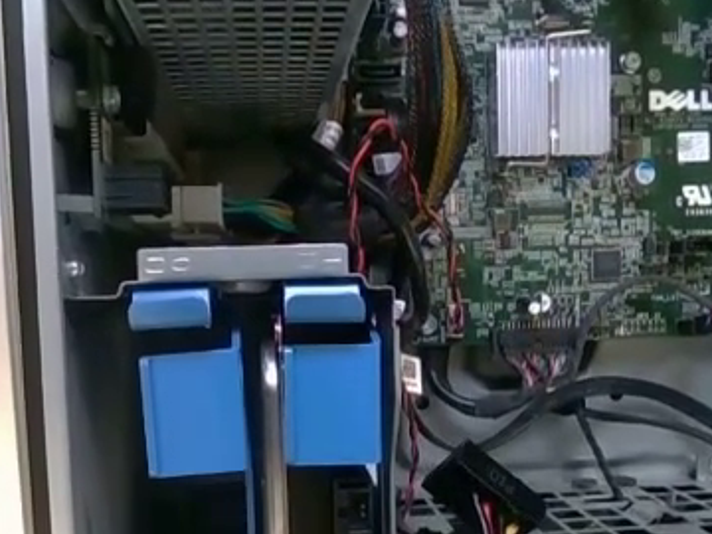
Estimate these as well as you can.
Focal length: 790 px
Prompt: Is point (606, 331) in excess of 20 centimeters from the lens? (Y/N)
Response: Y.

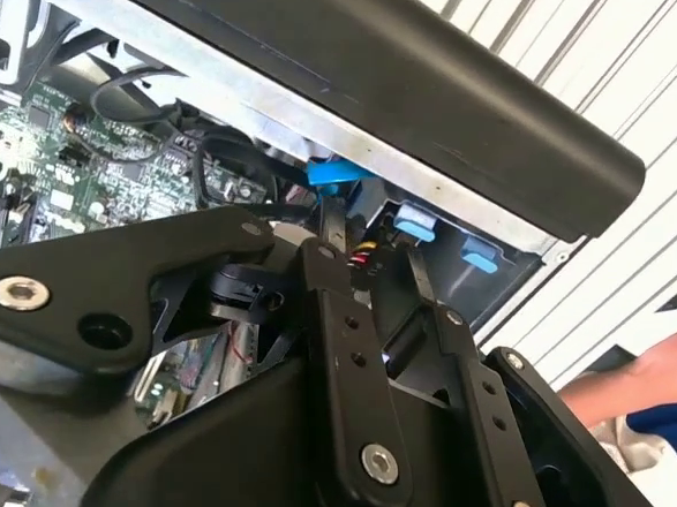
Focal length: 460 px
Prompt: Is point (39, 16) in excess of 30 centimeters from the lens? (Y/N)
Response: N.

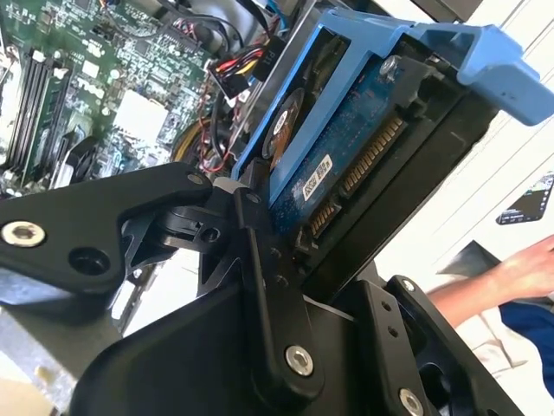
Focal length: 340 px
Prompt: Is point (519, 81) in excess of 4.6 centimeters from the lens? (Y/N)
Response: Y.

